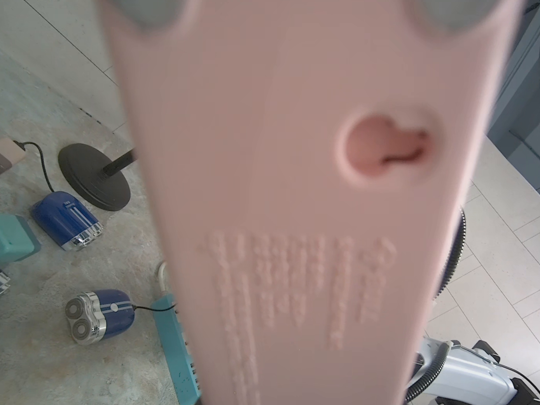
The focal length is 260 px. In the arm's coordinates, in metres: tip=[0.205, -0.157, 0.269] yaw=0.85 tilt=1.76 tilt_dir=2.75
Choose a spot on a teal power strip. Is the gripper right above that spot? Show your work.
Teal power strip: pixel (179, 353)
Where the gripper would land: below the picture
Error right in the picture ≈ 0.041 m
Error up in the picture ≈ 0.267 m
Picture right, in the arm's axes = (cos(yaw), sin(yaw)) = (cos(0.85), sin(0.85)) = (0.660, 0.751)
Picture up, in the arm's axes = (-sin(yaw), cos(yaw)) = (-0.751, 0.660)
Move = error right · picture right + error up · picture up = 0.041 · (0.660, 0.751) + 0.267 · (-0.751, 0.660) = (-0.173, 0.207) m
Goal = tip + move = (0.205, -0.157) + (-0.173, 0.207) = (0.032, 0.050) m
Distance to move = √((-0.173)² + 0.207²) = 0.270 m
Lined up (within 0.02 m)? 0.270 ≥ 0.02, so no
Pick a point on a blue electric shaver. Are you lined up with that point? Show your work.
Blue electric shaver: pixel (99, 316)
Where the gripper would land: below the picture
Error right in the picture ≈ -0.058 m
Error up in the picture ≈ 0.196 m
Picture right, in the arm's axes = (cos(yaw), sin(yaw)) = (cos(0.85), sin(0.85)) = (0.660, 0.751)
Picture up, in the arm's axes = (-sin(yaw), cos(yaw)) = (-0.751, 0.660)
Move = error right · picture right + error up · picture up = -0.058 · (0.660, 0.751) + 0.196 · (-0.751, 0.660) = (-0.185, 0.086) m
Goal = tip + move = (0.205, -0.157) + (-0.185, 0.086) = (0.020, -0.071) m
Distance to move = √((-0.185)² + 0.086²) = 0.204 m
Lined up (within 0.02 m)? 0.204 ≥ 0.02, so no
